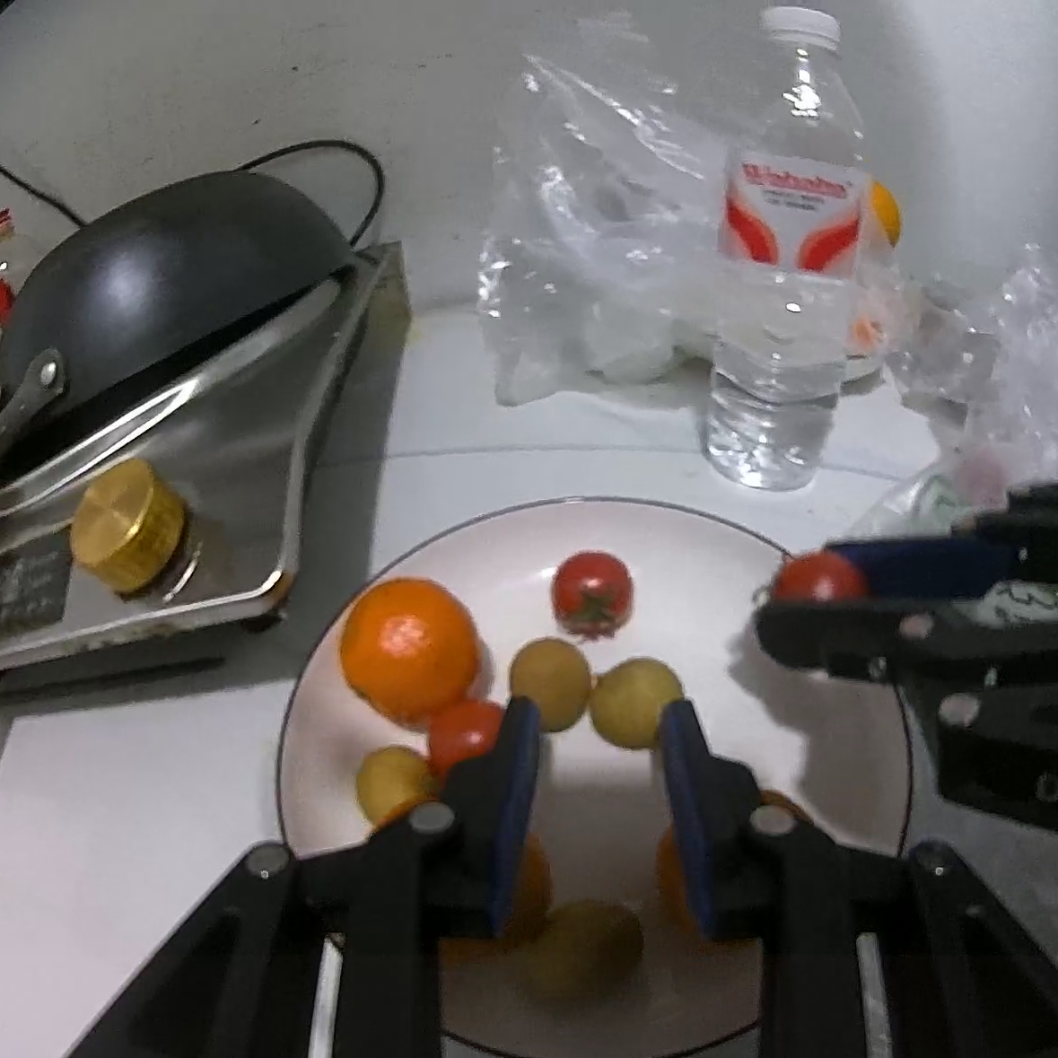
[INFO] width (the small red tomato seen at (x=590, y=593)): 0.027 m
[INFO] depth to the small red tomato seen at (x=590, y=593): 0.176 m
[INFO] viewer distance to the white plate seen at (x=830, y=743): 0.151 m
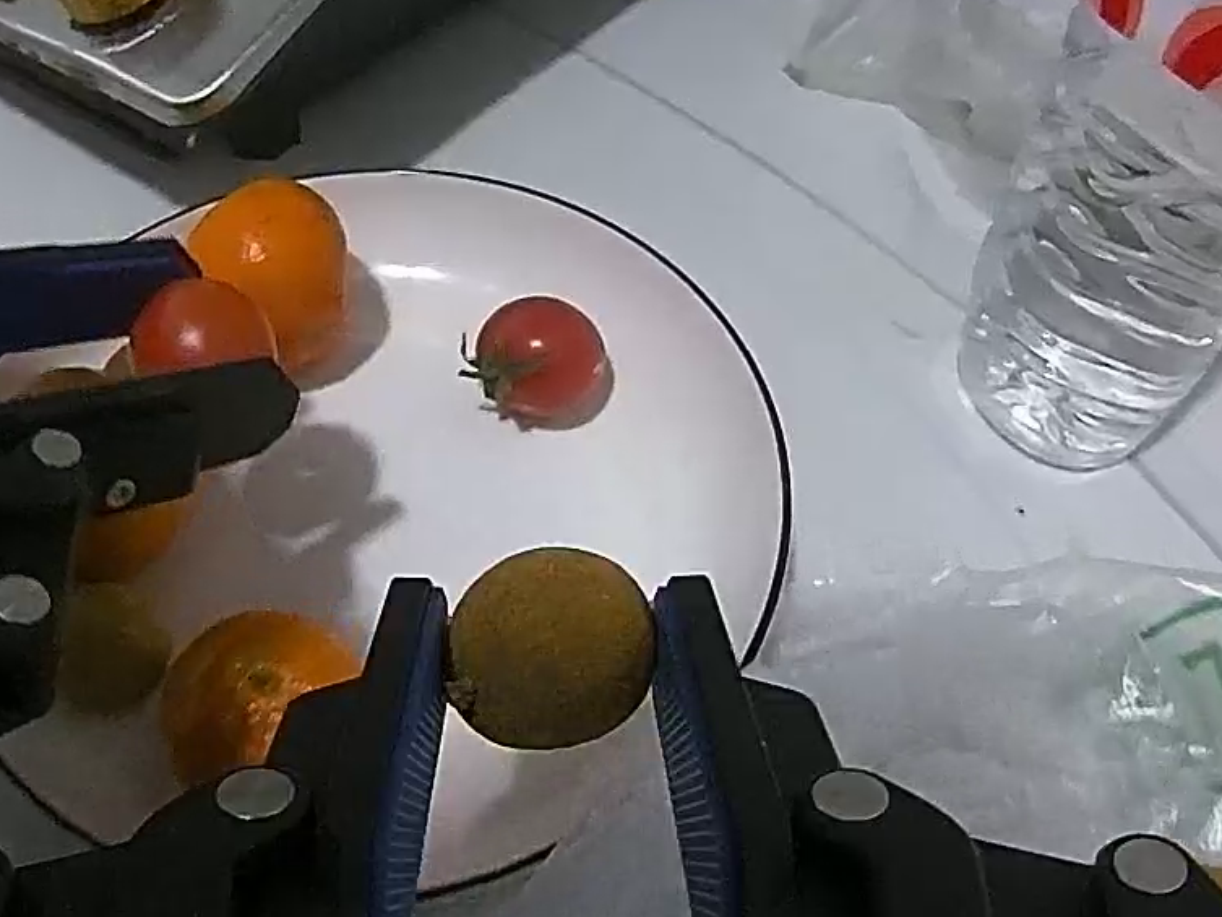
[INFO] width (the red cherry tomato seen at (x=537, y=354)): 0.032 m
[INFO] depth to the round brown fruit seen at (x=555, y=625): 0.111 m
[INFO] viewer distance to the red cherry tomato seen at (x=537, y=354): 0.217 m
